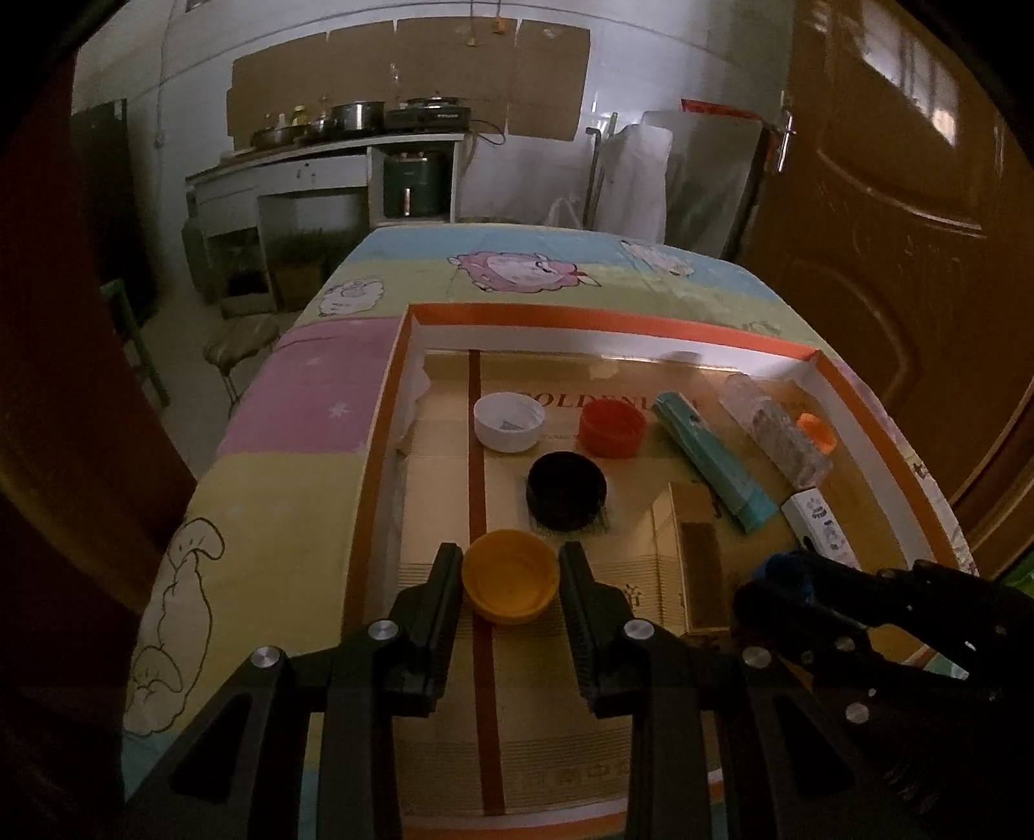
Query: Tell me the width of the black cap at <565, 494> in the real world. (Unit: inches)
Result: 1.2 in
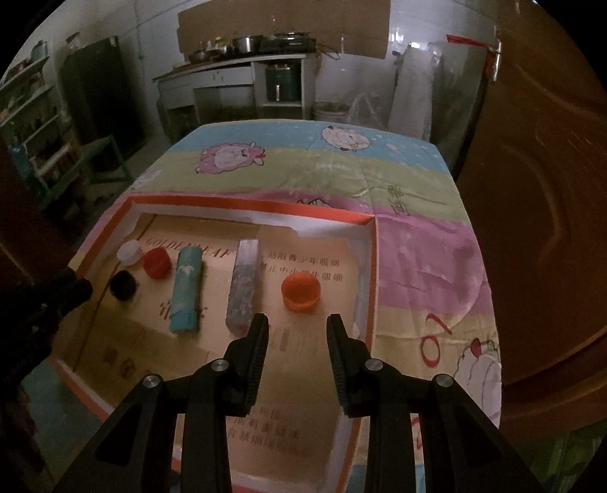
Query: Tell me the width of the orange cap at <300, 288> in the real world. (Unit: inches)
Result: 1.2 in
